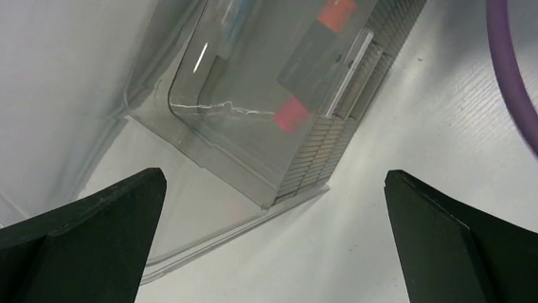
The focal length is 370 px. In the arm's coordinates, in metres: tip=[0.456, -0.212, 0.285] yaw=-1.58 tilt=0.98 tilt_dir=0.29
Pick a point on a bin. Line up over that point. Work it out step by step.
Bin: pixel (286, 63)
Going straight down, the gripper lands at: (387, 156)
Gap right in the picture ≈ -0.088 m
Gap up in the picture ≈ 0.095 m
Picture right, in the arm's axes = (cos(yaw), sin(yaw)) = (cos(-1.58), sin(-1.58)) = (-0.009, -1.000)
Picture up, in the arm's axes = (-sin(yaw), cos(yaw)) = (1.000, -0.009)
Move = gap right × picture right + gap up × picture up = -0.088 × (-0.009, -1.000) + 0.095 × (1.000, -0.009) = (0.096, 0.087) m
Target = tip + move = (0.456, -0.212) + (0.096, 0.087) = (0.552, -0.125) m
Length of the move = √(0.096² + 0.087²) = 0.130 m
Lined up before the move (within 0.02 m)? 0.130 ≥ 0.02, so no
